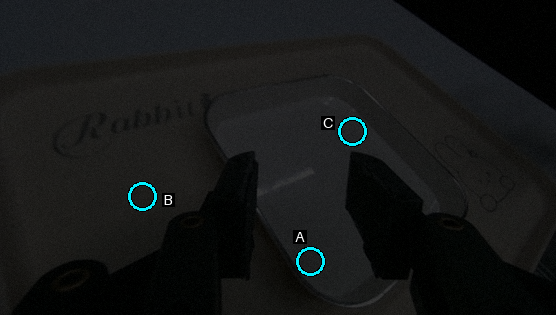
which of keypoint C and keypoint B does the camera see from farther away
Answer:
Keypoint C.
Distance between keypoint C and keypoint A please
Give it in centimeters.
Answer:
About 12.6 centimeters.
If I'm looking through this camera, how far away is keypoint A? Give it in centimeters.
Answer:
About 16.4 centimeters.
